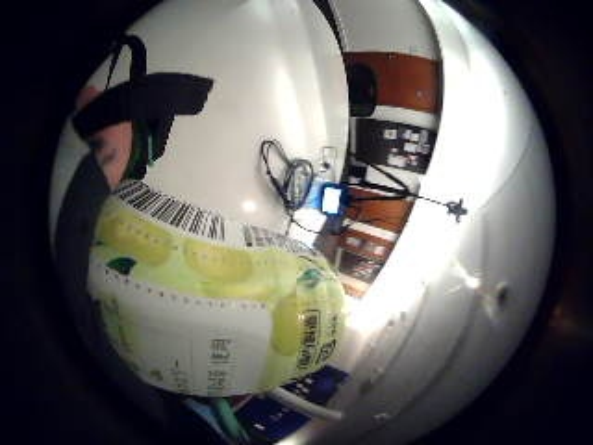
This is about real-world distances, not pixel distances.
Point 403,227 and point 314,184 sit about 295.6 cm from each other.
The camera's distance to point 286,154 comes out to 35.0 cm.
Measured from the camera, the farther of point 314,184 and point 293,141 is point 314,184.
